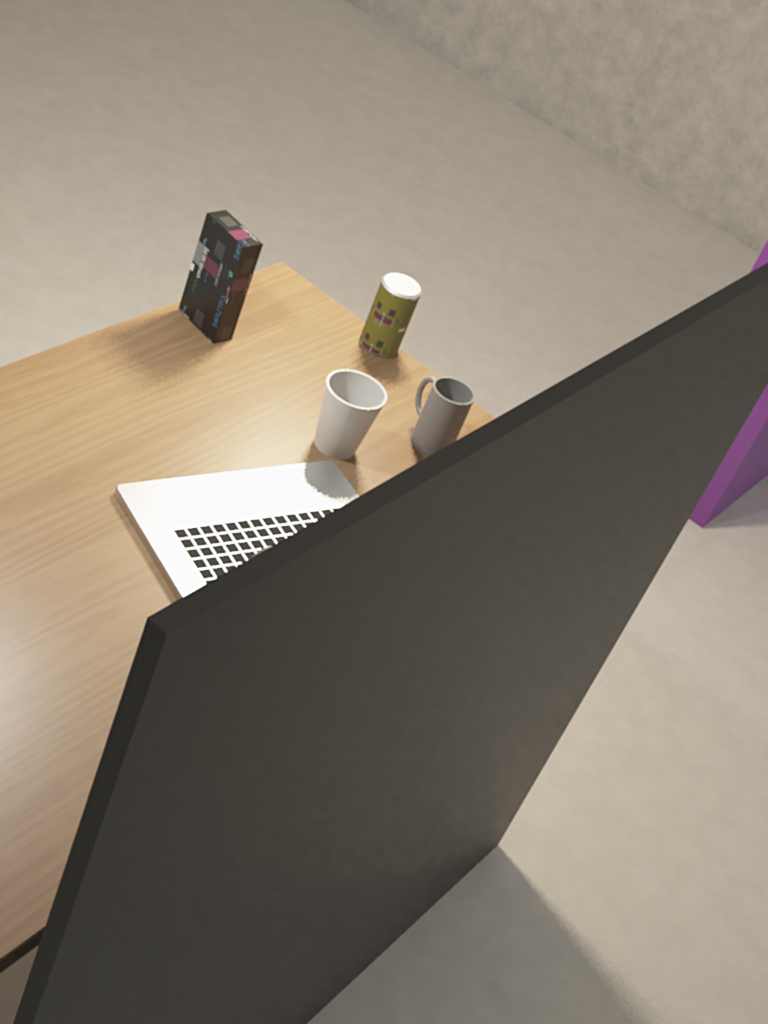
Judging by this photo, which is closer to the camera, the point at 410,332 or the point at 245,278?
the point at 245,278

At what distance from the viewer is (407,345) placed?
410.8cm

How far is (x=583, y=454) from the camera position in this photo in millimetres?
1752

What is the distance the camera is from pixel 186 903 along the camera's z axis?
1.609 metres

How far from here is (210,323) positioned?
248.1 centimetres

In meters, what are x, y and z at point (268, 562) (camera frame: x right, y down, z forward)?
(-0.089, 0.039, 1.253)

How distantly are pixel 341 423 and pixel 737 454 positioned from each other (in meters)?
1.709

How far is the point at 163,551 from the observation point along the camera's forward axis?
208.1 centimetres

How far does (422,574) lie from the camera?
1557 mm

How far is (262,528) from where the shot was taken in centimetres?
217.8

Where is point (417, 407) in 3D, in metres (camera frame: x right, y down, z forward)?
(0.051, -0.159, 2.484)

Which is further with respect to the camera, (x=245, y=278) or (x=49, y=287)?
(x=49, y=287)

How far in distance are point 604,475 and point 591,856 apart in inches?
51.15

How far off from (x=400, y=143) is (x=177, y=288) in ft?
4.206

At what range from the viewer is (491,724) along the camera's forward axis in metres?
2.239

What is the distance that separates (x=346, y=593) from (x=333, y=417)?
0.930m

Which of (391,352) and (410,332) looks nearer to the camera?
(391,352)

